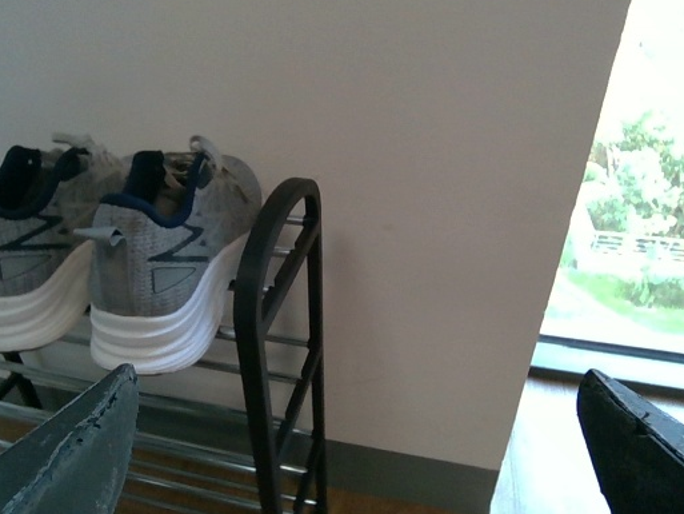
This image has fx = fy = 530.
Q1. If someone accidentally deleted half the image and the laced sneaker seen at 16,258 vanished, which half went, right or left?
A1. Left

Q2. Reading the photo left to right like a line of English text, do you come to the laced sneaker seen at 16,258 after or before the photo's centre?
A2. Before

